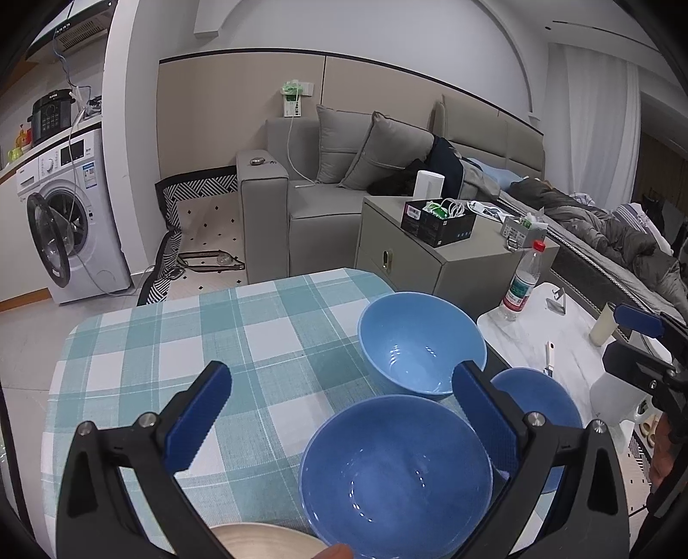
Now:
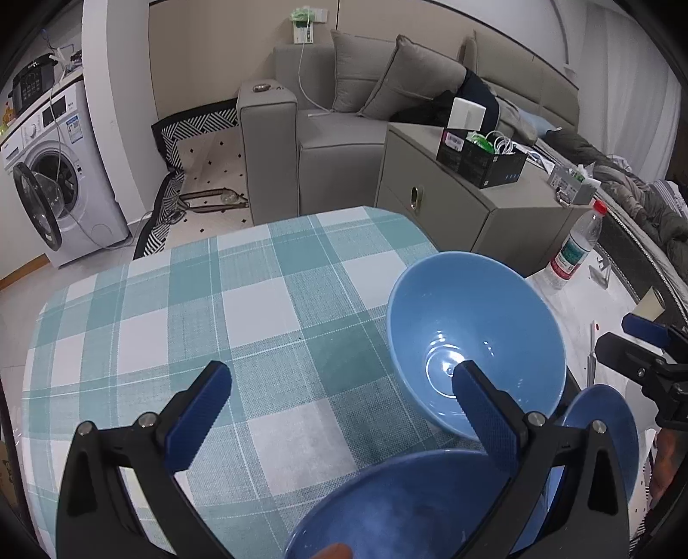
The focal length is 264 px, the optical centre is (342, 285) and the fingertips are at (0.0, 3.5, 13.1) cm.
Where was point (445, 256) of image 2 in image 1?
[396, 295]
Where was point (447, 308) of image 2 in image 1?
[401, 328]
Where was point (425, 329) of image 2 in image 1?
[388, 343]
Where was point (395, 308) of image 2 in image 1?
[363, 325]
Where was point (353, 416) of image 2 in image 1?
[341, 402]
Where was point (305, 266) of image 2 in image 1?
[303, 310]
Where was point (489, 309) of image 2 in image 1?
[430, 328]
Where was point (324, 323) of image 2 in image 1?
[318, 345]
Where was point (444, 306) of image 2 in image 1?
[399, 328]
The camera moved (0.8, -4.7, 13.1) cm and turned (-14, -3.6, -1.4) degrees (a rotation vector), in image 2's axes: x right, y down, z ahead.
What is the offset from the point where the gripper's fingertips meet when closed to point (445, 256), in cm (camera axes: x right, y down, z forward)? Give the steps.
Match in image 1: (396, 295)
Lens distortion: too large to triangulate
Estimated depth ≈ 22.4 cm
Right of the camera ≈ 9.3 cm
Down from the camera ≈ -2.6 cm
From the fingertips = (right, down, depth) - fingertips = (9.3, -2.6, 22.4) - (0.0, 3.5, 13.1) = (9.3, -6.1, 9.3) cm
Between the fingers? no
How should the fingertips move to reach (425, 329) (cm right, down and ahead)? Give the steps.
Match in image 1: (388, 343)
Lens distortion: small
Corrected for the turn = (388, 343) rotated by (14, 3.6, 1.4) degrees = (403, 279)
Disparity in y = 279 - 329 = -50 px
Pixels from centre = 279 - 285 = -6 px
Depth = (focal length * move down - pixels from centre * move ahead) / disparity = (264 * (-4.7) - (-6) * 13.1) / (-50) = (-1240.8 - (-78.6)) / (-50) = -1162.2 / (-50) = 23.2 cm
Right of the camera ≈ 7.7 cm
Down from the camera ≈ 4.0 cm
From the fingertips = (right, down, depth) - fingertips = (7.7, 4.0, 23.2) - (0.0, 3.5, 13.1) = (7.7, 0.5, 10.1) cm
Between the fingers? no
